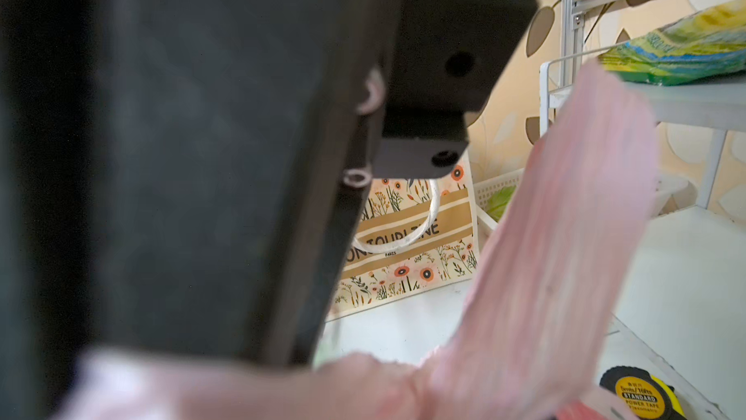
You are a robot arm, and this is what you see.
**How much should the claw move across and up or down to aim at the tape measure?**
right by 27.1 centimeters, down by 20.4 centimeters

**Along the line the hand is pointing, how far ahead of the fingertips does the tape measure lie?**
12.4 centimeters

